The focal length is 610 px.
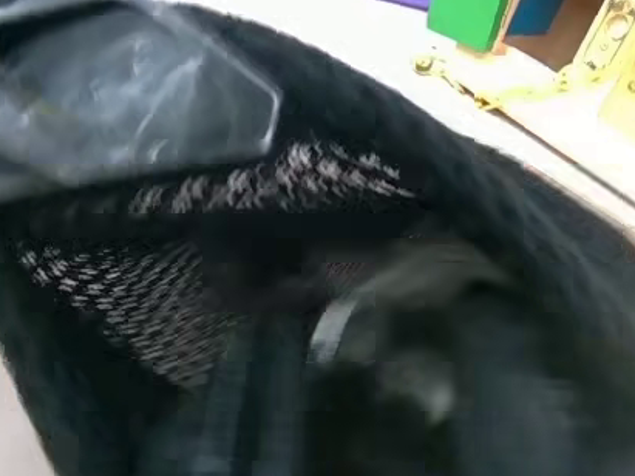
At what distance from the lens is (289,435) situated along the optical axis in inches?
2.46

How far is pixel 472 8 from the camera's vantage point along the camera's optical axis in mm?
321

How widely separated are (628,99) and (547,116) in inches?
1.65

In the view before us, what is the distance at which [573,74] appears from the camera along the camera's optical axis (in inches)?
11.80

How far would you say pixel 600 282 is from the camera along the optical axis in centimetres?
6.8

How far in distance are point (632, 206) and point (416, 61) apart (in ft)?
0.48

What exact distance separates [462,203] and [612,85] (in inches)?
10.22

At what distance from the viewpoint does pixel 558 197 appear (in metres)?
0.07

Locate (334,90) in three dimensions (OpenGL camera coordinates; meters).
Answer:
(0.002, 0.017, -0.071)

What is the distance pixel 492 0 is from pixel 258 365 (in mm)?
294

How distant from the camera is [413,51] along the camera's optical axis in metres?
0.36

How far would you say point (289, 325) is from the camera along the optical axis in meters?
0.08

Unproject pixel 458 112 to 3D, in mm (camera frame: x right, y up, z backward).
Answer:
(78, 70, -336)

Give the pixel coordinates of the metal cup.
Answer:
[365,316]

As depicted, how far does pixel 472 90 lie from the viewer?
1.117 ft
